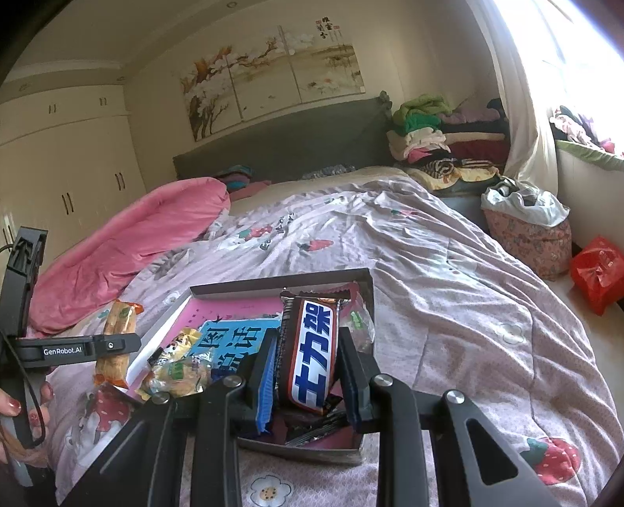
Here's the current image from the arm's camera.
Taking depth into account, the pink duvet located at x=126, y=248 and the brown chocolate bar located at x=311, y=351 are 0.817 m apart.
Taking depth into account, the surface at x=251, y=300 and the surface at x=320, y=166 are 1.816 m apart.
Taking depth into account, the surface at x=239, y=340 and the surface at x=386, y=376 are 0.234 m apart.
Taking depth into account, the surface at x=177, y=147 and the surface at x=447, y=229 are 2.771 m apart.
The distance from the camera to the pink duvet located at x=126, y=248 comes out to 0.630 m.
